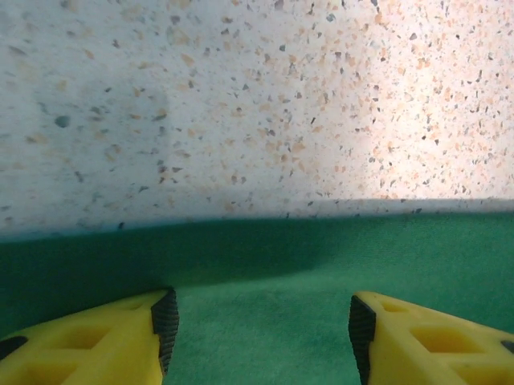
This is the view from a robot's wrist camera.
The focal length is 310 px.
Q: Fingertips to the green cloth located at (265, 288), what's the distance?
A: 1.8 cm.
